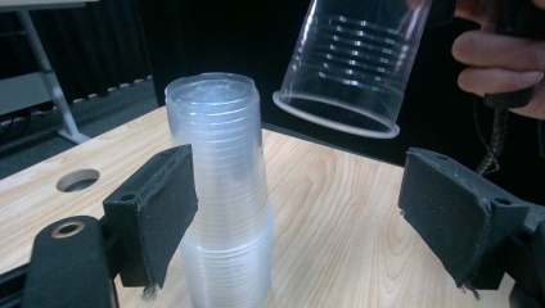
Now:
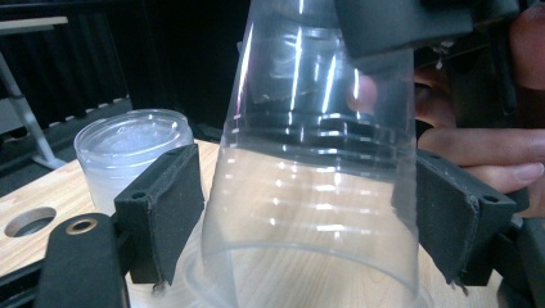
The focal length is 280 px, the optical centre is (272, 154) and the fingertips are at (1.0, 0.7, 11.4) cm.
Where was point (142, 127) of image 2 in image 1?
[217, 86]
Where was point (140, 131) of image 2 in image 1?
[217, 89]
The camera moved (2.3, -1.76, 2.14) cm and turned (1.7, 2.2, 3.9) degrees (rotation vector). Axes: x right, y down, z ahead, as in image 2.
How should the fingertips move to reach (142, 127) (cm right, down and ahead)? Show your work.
Match in image 1: (217, 86)
Lens distortion: small
With the camera's turn undone = (217, 86) rotated by (-1.7, -2.2, -3.9) degrees = (202, 98)
Parallax in x = 202 - 142 = 60 px
Pixels from centre = 202 - 272 = -70 px
Depth = (focal length · move right - pixels from centre · move ahead) / parallax = (280 · 2.3 - (-70) · 2.14) / 60 = (644 - (-149.8)) / 60 = 793.8 / 60 = 13.2 cm
Right of the camera = (x - centre x) · depth / focal length = (142 - 272) · 13.2 / 280 = -6.1 cm
Down from the camera = (y - centre y) · depth / focal length = (127 - 154) · 13.2 / 280 = -1.3 cm
From the fingertips = (right, down, depth) - fingertips = (-6.1, -1.3, 13.2) - (1.0, 0.7, 11.4) = (-7.1, -2.0, 1.8) cm
Between the fingers? no
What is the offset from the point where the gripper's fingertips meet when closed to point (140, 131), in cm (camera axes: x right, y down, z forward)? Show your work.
Match in image 1: (217, 89)
Lens distortion: small
With the camera's turn undone = (217, 89) rotated by (-1.7, -2.2, -3.9) degrees = (202, 101)
Parallax in x = 202 - 140 = 62 px
Pixels from centre = 202 - 272 = -70 px
Depth = (focal length · move right - pixels from centre · move ahead) / parallax = (280 · 2.3 - (-70) · 2.14) / 62 = (644 - (-149.8)) / 62 = 793.8 / 62 = 12.8 cm
Right of the camera = (x - centre x) · depth / focal length = (140 - 272) · 12.8 / 280 = -6.0 cm
Down from the camera = (y - centre y) · depth / focal length = (131 - 154) · 12.8 / 280 = -1.1 cm
From the fingertips = (right, down, depth) - fingertips = (-6.0, -1.1, 12.8) - (1.0, 0.7, 11.4) = (-7.0, -1.8, 1.4) cm
Between the fingers? no
